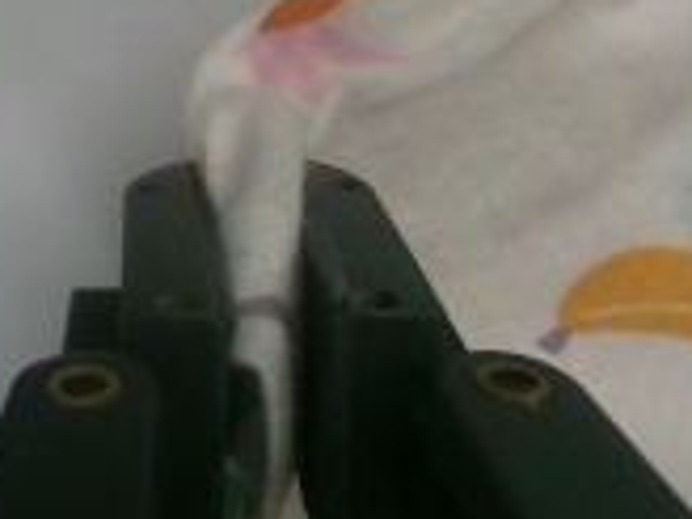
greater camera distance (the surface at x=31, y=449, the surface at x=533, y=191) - the surface at x=533, y=191
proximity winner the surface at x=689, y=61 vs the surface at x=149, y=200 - the surface at x=149, y=200
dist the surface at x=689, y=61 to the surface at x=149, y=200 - 8.3 cm
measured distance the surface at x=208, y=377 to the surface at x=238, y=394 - 1.0 cm
